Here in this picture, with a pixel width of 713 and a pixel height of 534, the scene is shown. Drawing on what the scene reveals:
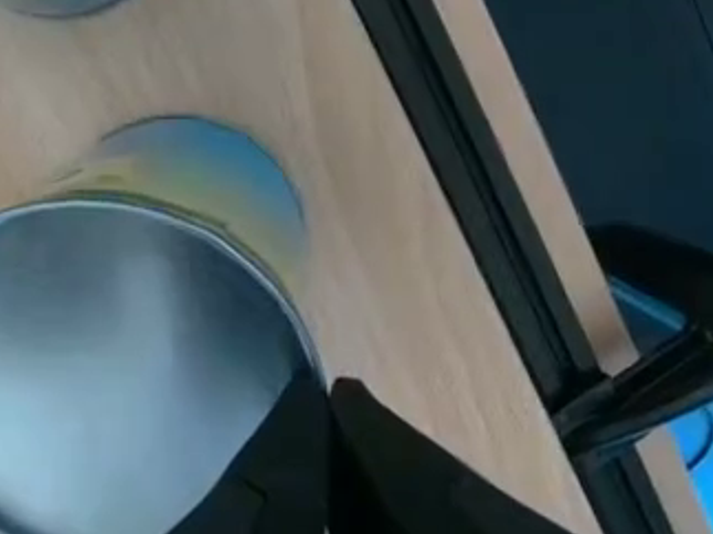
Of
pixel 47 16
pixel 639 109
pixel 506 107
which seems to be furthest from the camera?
pixel 639 109

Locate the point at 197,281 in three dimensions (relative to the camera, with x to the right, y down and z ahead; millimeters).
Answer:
(-24, 2, 105)

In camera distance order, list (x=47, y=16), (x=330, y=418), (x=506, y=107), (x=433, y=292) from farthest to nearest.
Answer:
1. (x=506, y=107)
2. (x=433, y=292)
3. (x=47, y=16)
4. (x=330, y=418)

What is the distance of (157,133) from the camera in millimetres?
176

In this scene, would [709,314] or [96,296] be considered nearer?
[96,296]

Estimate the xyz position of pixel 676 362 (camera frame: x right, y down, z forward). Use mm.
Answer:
(98, 30, 237)

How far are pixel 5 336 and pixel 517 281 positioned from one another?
0.165m

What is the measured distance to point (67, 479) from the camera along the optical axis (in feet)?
0.351

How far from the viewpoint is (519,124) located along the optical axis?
0.233m

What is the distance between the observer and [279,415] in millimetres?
91

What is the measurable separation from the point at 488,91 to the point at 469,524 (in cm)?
17.9

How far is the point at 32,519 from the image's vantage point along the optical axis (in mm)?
106

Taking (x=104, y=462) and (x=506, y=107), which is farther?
(x=506, y=107)

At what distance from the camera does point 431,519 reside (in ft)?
0.218

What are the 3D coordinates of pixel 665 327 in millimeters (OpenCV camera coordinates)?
(100, 20, 251)

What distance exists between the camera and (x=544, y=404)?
0.236 meters

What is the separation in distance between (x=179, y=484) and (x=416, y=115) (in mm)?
134

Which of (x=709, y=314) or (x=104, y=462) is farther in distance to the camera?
(x=709, y=314)

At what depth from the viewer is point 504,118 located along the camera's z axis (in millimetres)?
229

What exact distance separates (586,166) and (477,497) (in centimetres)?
59.2

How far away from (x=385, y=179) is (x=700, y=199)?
0.530 meters

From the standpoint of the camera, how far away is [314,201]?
0.639 feet
